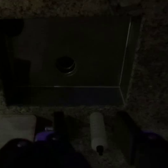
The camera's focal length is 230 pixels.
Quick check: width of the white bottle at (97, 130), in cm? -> About 6.4 centimeters.
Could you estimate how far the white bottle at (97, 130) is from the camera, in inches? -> About 37.2 inches.
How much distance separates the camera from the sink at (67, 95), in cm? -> I'd estimate 108.6 centimeters.
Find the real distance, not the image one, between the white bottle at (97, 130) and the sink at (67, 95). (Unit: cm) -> About 23.4 centimeters apart.
